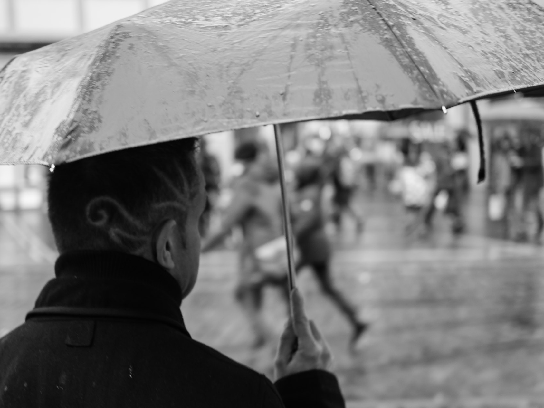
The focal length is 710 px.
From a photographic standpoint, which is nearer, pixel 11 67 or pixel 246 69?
pixel 246 69

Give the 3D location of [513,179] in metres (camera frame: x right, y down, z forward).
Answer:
(4.41, -0.45, 13.02)

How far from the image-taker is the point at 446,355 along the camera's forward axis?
5.77 meters

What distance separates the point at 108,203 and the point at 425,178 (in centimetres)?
1499

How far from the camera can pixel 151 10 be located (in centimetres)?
170

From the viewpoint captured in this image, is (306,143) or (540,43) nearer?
(540,43)

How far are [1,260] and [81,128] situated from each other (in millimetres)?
11407

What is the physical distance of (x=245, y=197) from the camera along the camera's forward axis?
574 centimetres

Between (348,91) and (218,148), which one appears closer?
(348,91)

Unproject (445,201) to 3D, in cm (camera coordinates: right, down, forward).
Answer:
(347, -6, 1426)

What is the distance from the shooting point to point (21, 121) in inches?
56.4

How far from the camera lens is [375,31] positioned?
140cm

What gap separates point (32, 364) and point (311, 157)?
5.98 metres

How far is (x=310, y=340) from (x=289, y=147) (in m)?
16.3

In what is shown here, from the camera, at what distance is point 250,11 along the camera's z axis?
1.57 metres

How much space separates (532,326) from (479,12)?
5.57 metres

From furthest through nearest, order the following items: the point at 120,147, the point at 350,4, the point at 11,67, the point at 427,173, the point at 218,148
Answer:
1. the point at 218,148
2. the point at 427,173
3. the point at 11,67
4. the point at 350,4
5. the point at 120,147

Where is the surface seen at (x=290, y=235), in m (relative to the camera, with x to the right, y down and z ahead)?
(0.05, 0.09, 2.07)

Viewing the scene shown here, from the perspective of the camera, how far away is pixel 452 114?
87.4ft

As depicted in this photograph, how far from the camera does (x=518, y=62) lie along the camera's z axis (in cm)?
153

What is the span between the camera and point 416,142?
28141 millimetres

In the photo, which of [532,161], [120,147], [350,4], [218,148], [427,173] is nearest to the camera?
[120,147]

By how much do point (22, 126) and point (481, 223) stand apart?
14.8m
